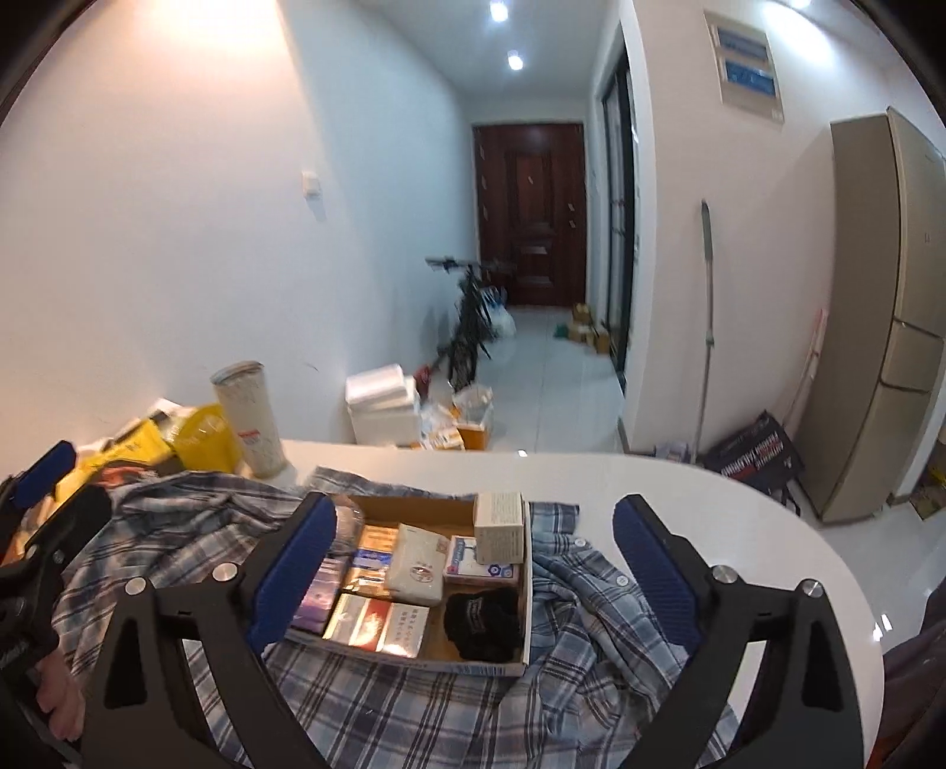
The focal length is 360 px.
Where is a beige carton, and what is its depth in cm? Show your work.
Pixel: (500, 527)
Edges: (473, 528), (524, 528)
Apparent size = 524 − 473 = 51 px
True size ≈ 4.3 cm
Distance = focal length × true size ÷ apparent size = 360 × 4.3 ÷ 51 = 30.4 cm
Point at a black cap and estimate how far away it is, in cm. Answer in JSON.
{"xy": [482, 616], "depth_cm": 25.2}
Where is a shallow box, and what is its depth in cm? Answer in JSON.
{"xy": [408, 665], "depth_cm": 23.2}
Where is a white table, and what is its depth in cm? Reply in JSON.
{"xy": [738, 521], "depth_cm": 35.5}
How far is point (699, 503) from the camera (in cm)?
39.7
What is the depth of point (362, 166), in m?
1.41
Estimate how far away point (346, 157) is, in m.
1.27
